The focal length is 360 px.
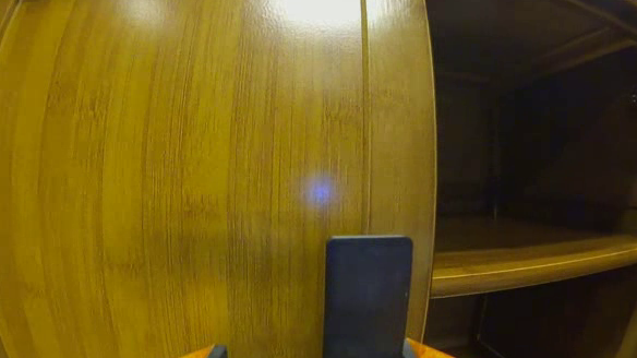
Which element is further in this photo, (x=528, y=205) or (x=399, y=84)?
(x=528, y=205)

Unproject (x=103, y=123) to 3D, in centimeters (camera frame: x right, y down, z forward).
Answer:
(-9.8, -3.0, 13.6)

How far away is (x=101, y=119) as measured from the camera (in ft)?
0.445

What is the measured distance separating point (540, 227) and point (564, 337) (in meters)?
0.180

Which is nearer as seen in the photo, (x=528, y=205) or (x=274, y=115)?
(x=274, y=115)

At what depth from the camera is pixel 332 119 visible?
15.0cm

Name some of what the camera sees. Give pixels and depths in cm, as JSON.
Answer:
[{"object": "shelf", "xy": [535, 257], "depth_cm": 20.1}]

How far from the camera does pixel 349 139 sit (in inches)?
5.95

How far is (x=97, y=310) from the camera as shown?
134mm

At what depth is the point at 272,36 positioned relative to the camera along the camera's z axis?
0.479 feet

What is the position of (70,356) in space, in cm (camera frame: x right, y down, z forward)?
(-13.4, 10.9, 13.0)

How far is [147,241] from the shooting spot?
13.9cm

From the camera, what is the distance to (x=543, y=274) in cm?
17.5

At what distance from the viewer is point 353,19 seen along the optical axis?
0.496 feet

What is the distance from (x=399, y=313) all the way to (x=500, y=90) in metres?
0.512

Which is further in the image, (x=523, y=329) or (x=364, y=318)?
(x=523, y=329)

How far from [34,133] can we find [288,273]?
148mm

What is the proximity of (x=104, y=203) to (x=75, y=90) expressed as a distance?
2.55 inches
